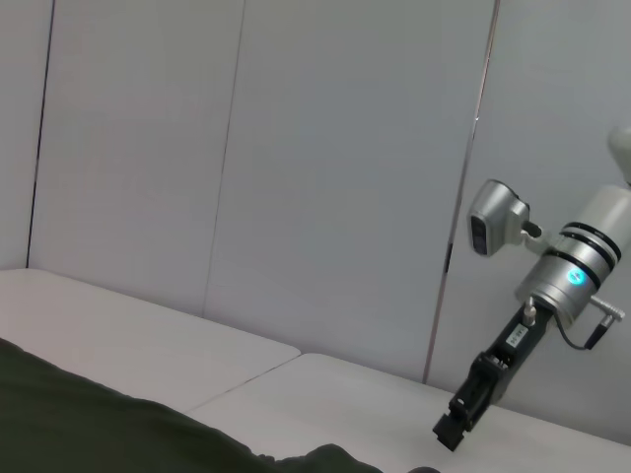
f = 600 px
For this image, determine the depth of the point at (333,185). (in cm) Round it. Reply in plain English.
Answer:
I'd estimate 84 cm.
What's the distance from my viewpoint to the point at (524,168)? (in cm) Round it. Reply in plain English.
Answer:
I'd estimate 73 cm.
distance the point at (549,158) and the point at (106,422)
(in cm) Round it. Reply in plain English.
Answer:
I'd say 57 cm.
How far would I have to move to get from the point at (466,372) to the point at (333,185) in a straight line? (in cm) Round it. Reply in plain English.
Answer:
Around 31 cm.
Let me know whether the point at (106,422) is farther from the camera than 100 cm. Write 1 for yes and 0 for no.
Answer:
0
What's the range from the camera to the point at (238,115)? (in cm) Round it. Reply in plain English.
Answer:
Maybe 90 cm.
